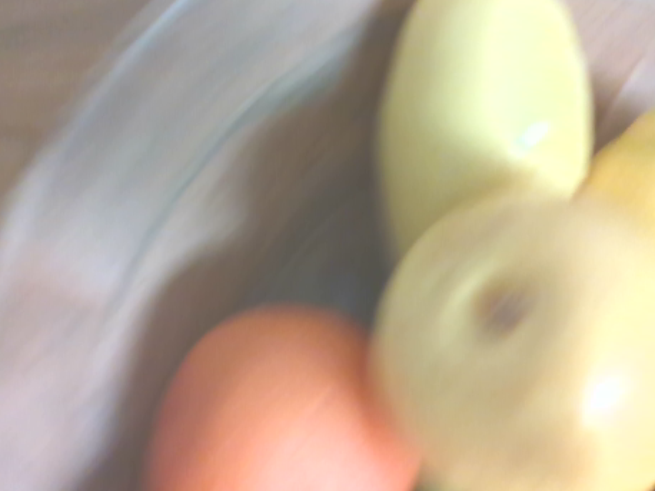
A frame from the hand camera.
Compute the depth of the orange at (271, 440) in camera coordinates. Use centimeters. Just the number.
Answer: 20.4
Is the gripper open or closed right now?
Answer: I can't tell, because no part of the gripper is visible in the photo.
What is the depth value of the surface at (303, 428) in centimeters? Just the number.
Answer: 20.5
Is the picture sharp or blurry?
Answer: Blurry
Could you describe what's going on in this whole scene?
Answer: It's a blurry close-up of several rounded, fruit-like objects clustered on the right and along the bottom. One is orange, and the others are pale yellow-green and yellow. They seem to be sitting in a clear, curved dish or bowl on a brownish surface.
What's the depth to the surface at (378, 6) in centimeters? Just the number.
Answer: 24.6
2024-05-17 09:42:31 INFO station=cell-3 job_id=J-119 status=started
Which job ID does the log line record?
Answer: J-119
